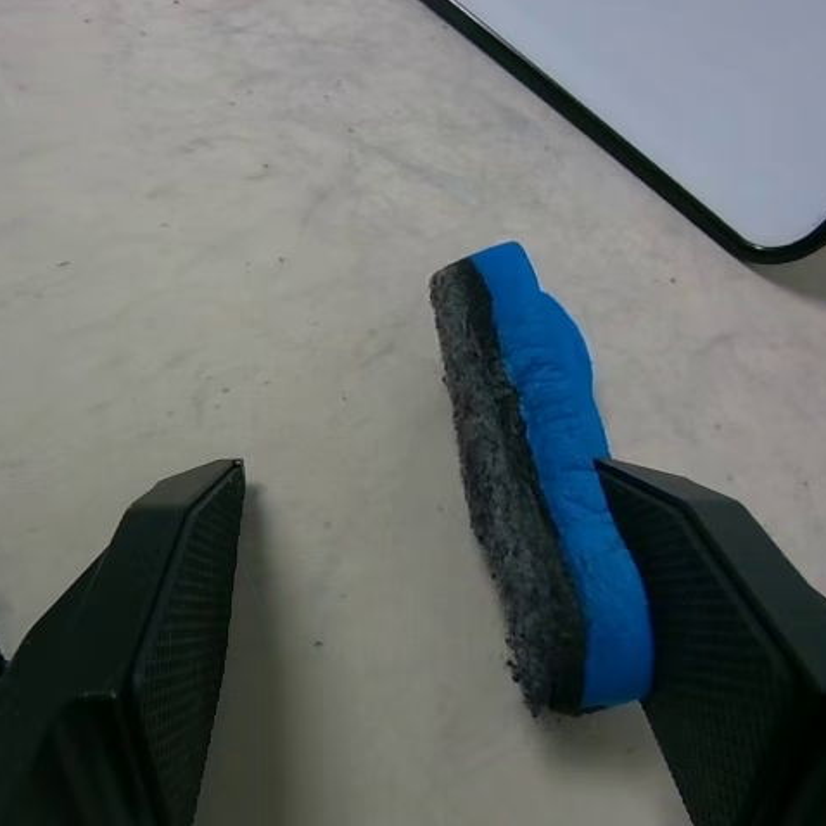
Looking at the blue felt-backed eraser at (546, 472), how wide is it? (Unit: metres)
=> About 0.019 m across.
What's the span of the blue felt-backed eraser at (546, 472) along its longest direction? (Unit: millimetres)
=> It's about 71 mm long.
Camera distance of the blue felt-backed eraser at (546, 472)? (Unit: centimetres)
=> About 9.3 cm.
